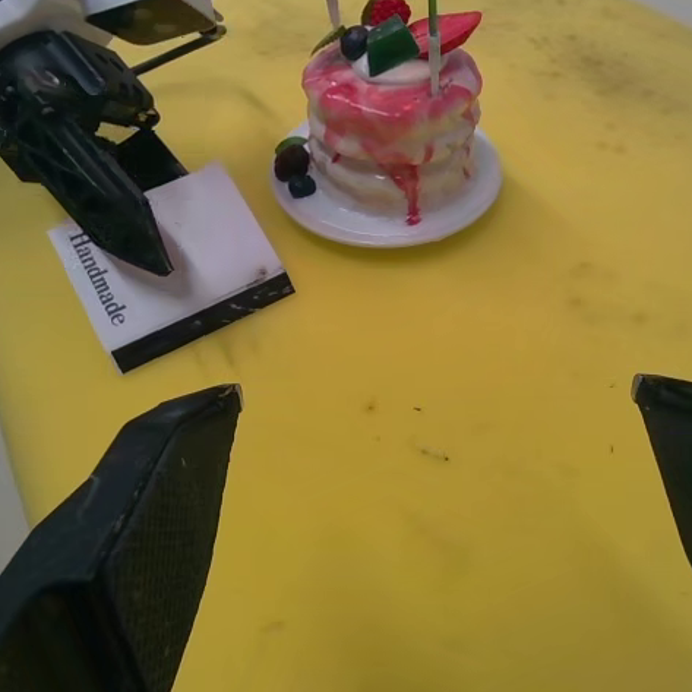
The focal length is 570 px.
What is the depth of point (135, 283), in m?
0.254
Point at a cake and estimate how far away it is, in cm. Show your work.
Position in the image: (389, 142)
Edge pixels: (307, 99), (479, 117)
Size in pixels = sqrt((479 - 307)^2 + (117 - 99)^2) = 173 px
True size: about 7.8 cm
Distance from the camera = focal length * true size / size in pixels = 570 * 7.8 / 173 = 25.7 cm
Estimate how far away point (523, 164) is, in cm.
32.0
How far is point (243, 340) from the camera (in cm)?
24.6
